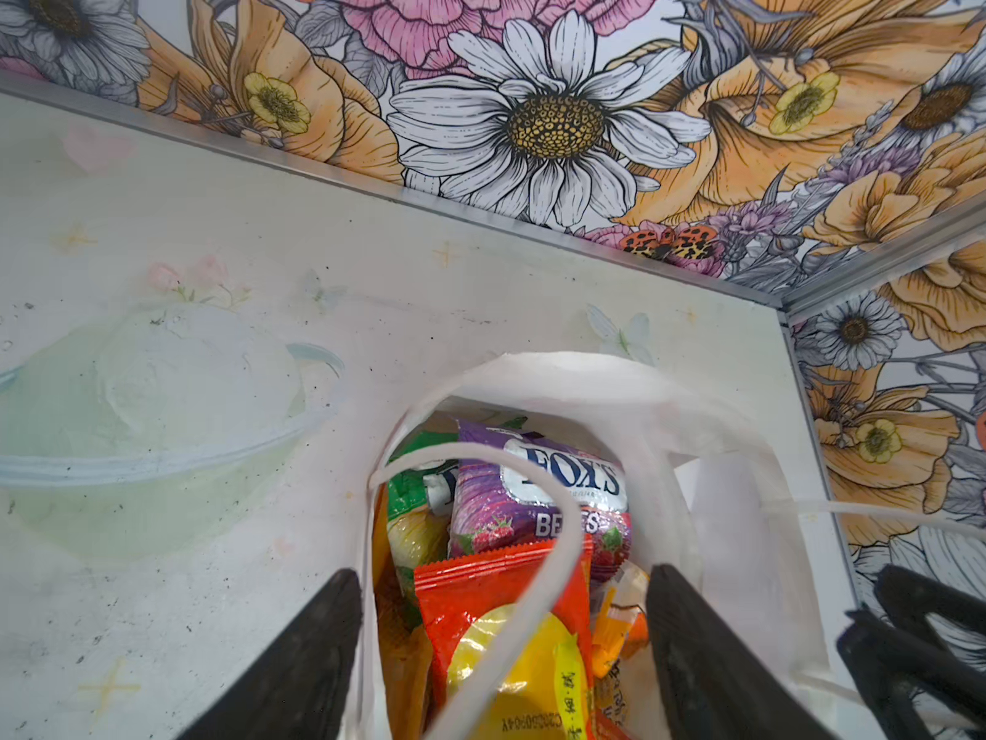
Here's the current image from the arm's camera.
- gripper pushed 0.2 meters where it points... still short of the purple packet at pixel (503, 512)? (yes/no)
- no
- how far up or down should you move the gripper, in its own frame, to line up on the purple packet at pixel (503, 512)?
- 0.071 meters down
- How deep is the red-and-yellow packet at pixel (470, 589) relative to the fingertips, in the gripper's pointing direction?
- 0.063 meters
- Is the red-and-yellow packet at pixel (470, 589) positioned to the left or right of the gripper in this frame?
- left
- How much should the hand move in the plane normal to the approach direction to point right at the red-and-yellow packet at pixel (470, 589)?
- 0.015 meters left and 0.085 meters down
